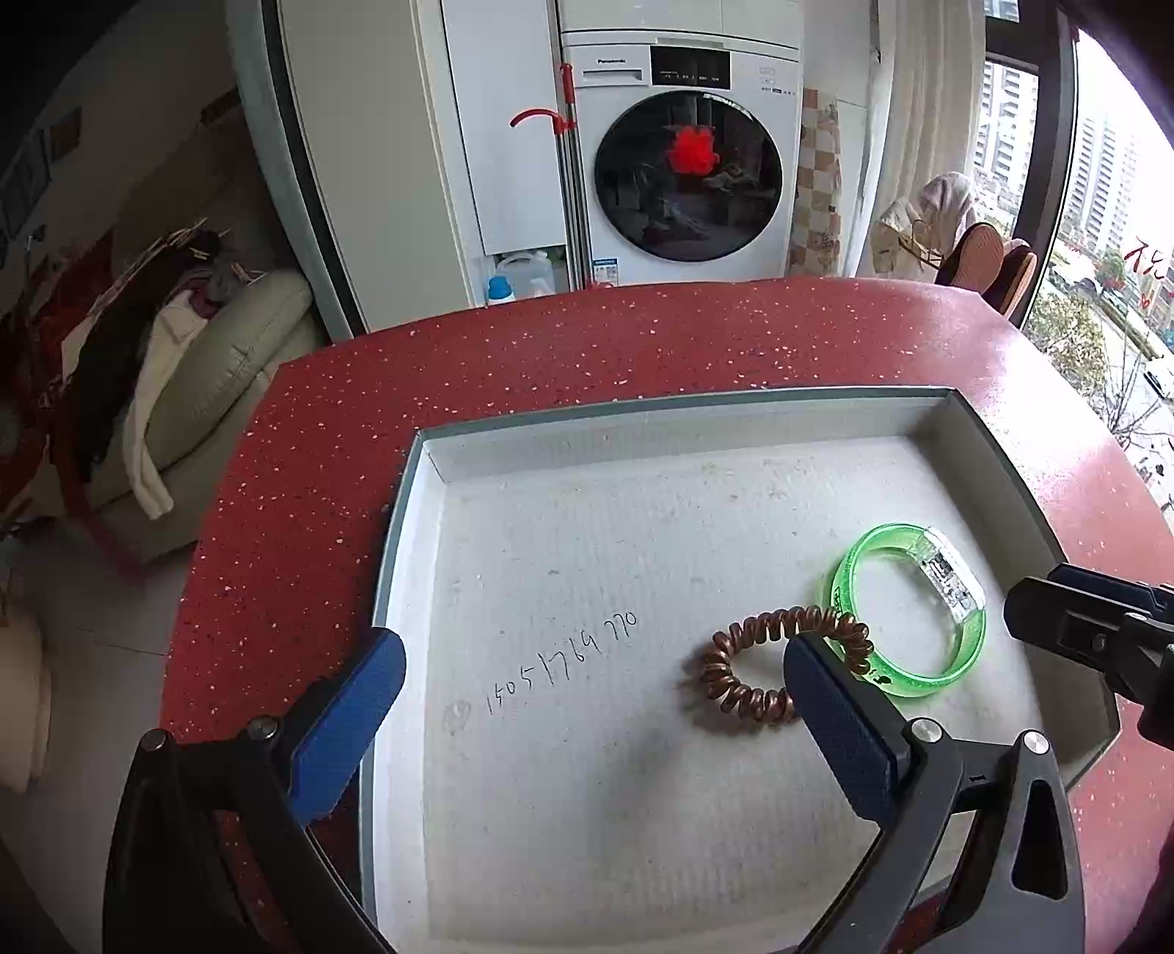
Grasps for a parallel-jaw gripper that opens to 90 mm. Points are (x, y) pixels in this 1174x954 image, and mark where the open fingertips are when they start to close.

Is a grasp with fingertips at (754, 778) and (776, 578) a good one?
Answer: Yes

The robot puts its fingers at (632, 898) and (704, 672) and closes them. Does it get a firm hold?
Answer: No

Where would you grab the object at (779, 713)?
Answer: [[711, 779], [773, 570]]

